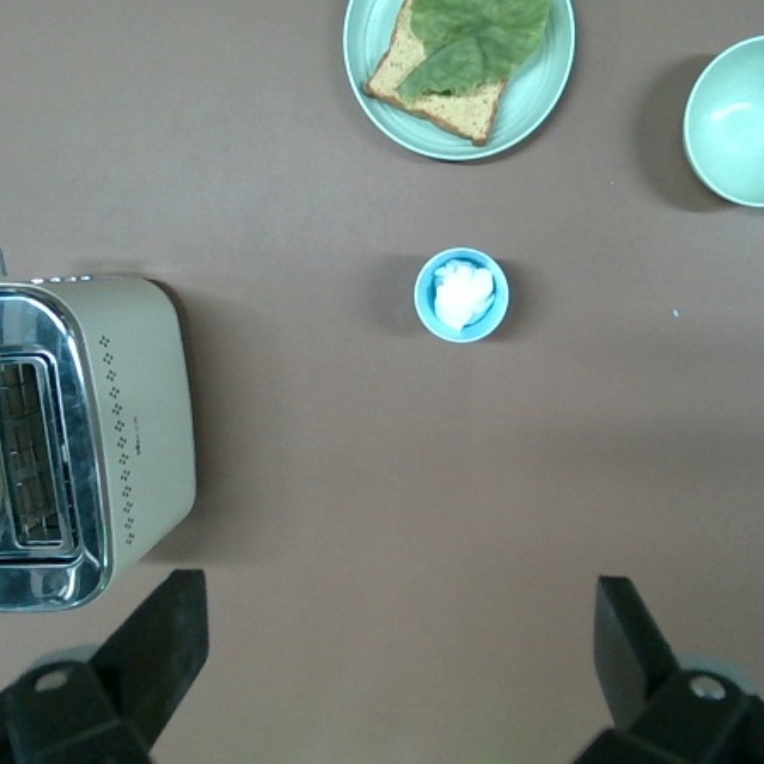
Tell me the sideways offset of the toaster located at 69,364 relative to the end effector.
A: left: 10 inches
B: right: 10 inches
Answer: A
Robot, how far forward along the gripper's pointing direction is the toaster located at 69,364 from your fingertips?
A: 12 inches
B: 27 inches
C: 128 inches
D: 59 inches
Answer: A
Self-check: in my camera frame, up or down to aim at the toaster located at 69,364?
A: down
B: up
Answer: B
